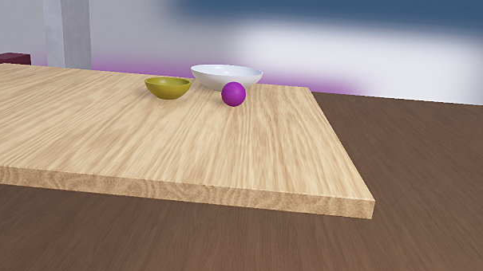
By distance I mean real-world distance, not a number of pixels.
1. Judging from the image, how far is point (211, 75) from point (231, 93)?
5.7 in.
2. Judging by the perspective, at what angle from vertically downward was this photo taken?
73 degrees.
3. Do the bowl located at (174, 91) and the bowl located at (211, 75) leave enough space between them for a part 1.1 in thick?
Yep.
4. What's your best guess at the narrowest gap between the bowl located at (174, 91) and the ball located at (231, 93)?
3.2 in.
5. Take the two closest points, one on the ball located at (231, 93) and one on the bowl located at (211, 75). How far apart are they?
2.9 in.
